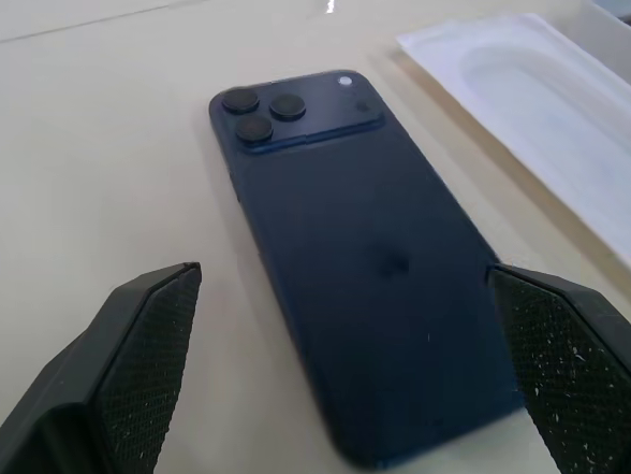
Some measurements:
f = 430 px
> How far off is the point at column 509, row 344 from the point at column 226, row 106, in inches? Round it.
~5 inches
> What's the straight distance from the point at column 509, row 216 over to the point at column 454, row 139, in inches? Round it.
~2 inches
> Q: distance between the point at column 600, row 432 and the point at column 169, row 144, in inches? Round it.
~7 inches
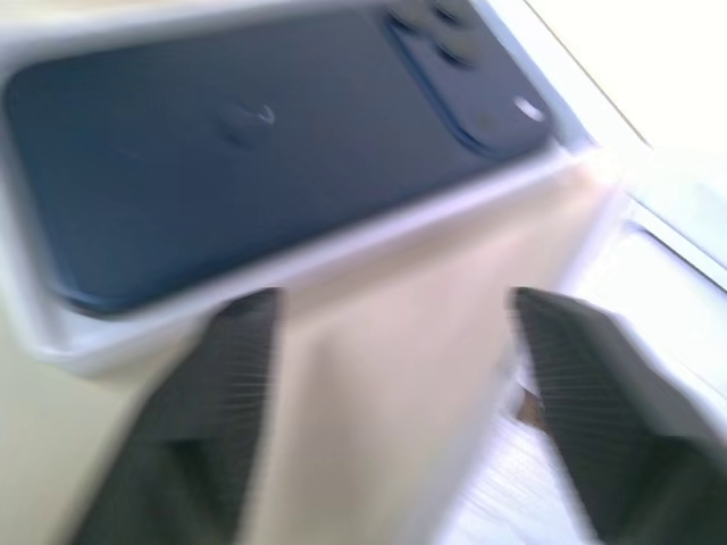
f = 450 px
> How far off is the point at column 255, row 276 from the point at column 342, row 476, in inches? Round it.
~2 inches
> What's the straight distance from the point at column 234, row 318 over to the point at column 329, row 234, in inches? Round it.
~2 inches
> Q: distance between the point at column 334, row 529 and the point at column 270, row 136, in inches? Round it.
~4 inches
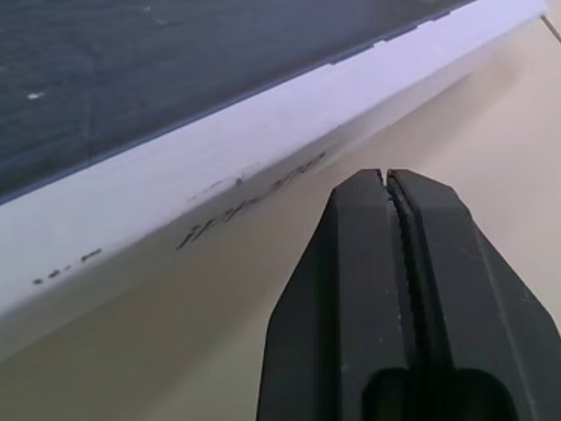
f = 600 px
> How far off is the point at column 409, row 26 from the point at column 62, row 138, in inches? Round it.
~3 inches
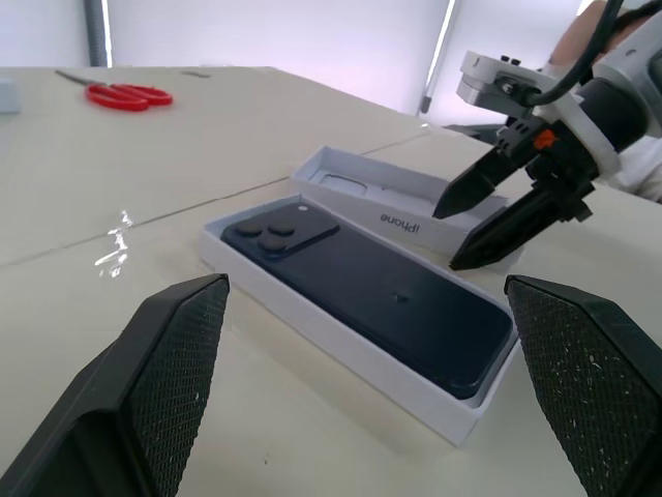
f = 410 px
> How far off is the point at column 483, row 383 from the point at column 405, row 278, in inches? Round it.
~3 inches
